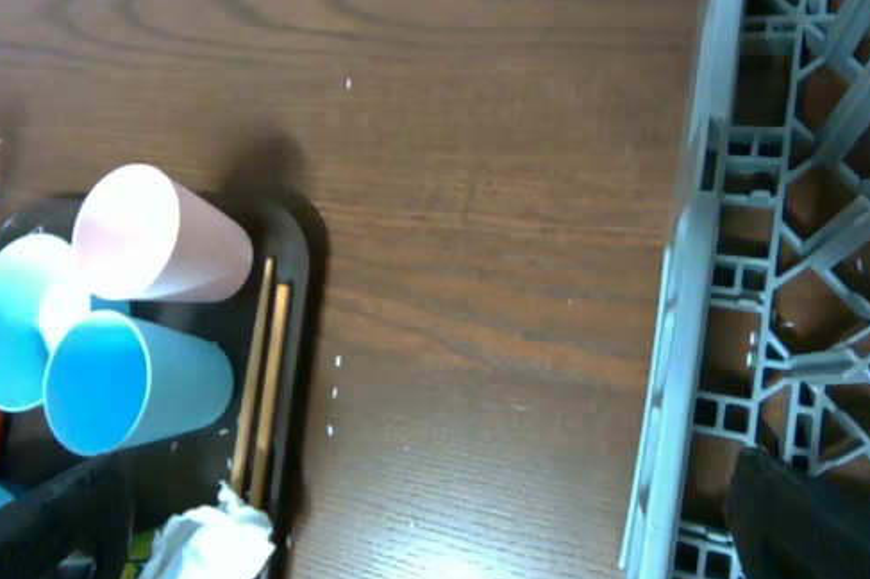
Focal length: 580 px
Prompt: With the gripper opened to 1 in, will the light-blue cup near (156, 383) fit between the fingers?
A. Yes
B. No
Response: B. No

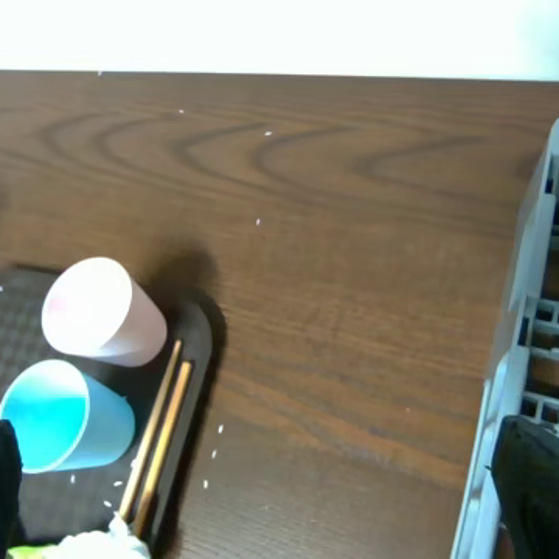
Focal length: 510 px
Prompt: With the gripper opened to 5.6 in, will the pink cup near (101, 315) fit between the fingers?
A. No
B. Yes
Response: B. Yes

